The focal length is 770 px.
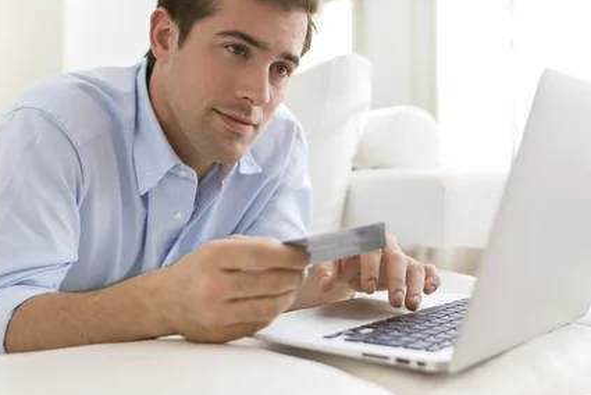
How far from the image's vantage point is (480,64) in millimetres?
4825

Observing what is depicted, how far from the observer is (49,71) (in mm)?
3572

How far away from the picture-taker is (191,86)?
117cm

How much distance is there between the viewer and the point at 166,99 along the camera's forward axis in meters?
1.23

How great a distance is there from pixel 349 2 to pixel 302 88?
3814 mm

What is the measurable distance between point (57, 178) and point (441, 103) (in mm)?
4319

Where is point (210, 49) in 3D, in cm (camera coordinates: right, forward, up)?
(-13, 114, 22)

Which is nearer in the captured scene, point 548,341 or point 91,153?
point 548,341

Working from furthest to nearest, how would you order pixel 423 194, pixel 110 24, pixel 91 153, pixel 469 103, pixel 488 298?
pixel 469 103 > pixel 110 24 > pixel 423 194 > pixel 91 153 > pixel 488 298

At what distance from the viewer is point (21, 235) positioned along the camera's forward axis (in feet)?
3.03

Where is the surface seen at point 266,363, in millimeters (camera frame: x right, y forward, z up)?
(-25, 678, -145)

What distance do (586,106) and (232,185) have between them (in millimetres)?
745

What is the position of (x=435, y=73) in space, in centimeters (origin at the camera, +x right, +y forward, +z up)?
(93, 506, 82)

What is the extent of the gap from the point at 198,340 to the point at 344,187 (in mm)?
1319

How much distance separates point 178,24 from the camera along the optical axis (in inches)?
48.3

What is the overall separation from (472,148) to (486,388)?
171 inches

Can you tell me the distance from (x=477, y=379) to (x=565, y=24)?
423 cm

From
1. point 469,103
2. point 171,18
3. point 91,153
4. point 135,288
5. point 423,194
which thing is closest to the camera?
point 135,288

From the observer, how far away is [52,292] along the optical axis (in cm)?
86

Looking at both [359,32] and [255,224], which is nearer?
[255,224]

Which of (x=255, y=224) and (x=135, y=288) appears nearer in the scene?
(x=135, y=288)

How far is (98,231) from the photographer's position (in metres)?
1.11

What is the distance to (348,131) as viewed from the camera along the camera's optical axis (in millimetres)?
2034
